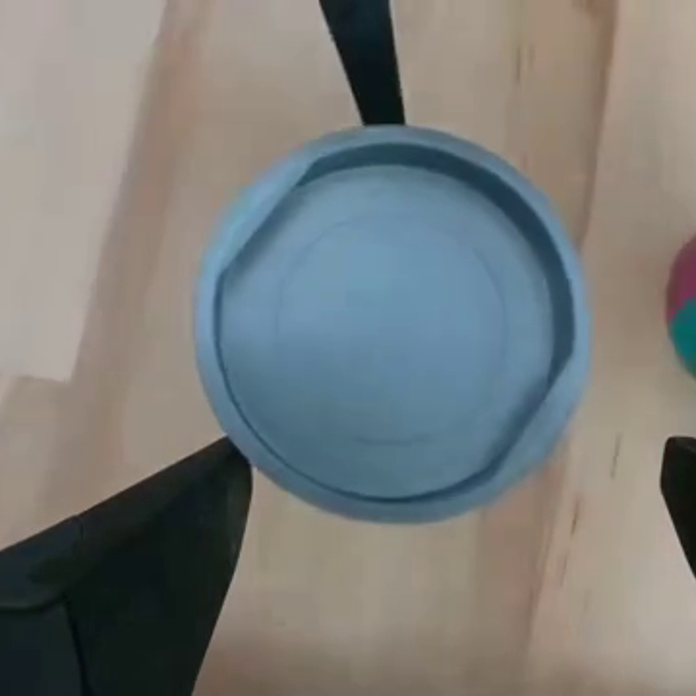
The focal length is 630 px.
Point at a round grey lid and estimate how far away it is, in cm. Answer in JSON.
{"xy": [393, 318], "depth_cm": 10.6}
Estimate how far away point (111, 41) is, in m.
0.178
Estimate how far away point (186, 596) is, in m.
0.081
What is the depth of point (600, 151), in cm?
20.5
